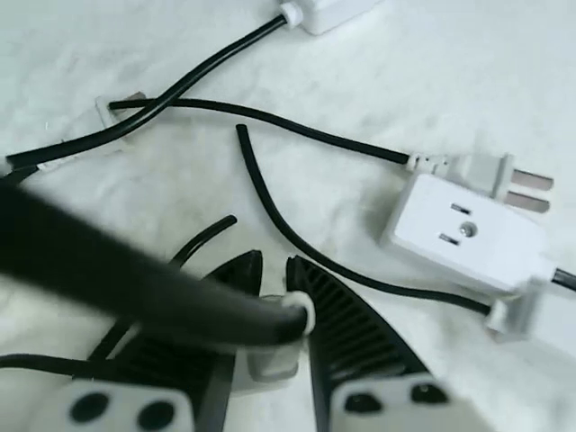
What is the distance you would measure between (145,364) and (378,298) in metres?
0.102

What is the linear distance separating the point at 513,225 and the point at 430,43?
0.318 ft

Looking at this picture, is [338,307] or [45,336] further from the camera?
[45,336]

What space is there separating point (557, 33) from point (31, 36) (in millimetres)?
254

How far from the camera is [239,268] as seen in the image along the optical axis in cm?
12.6

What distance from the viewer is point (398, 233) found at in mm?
147

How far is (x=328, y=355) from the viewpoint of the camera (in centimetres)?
9.1

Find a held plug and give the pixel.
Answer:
(270,357)

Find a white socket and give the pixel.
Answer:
[454,236]

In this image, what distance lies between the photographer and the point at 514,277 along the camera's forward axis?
0.144 meters

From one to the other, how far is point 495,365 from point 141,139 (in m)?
0.175

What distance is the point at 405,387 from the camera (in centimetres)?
7.9

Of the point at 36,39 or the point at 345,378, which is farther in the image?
the point at 36,39

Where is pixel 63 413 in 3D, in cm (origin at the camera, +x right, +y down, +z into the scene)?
(-4.0, 3.4, 6.9)

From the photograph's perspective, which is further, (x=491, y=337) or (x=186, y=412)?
(x=491, y=337)

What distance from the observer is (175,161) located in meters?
0.181

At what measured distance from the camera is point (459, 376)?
0.513ft

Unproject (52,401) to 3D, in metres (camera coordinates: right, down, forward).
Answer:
(-0.043, 0.033, 0.071)

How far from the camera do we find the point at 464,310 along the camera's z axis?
16.2 cm
